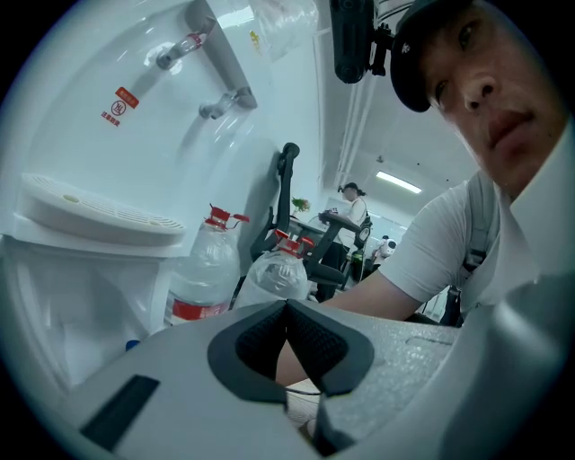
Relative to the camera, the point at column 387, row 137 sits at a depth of 7 ft.
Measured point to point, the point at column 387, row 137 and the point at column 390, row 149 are 1 ft apart.
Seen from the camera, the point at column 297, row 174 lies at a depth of 5 ft.
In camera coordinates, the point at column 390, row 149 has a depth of 7 ft.
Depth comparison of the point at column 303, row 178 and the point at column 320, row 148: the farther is the point at column 320, row 148.
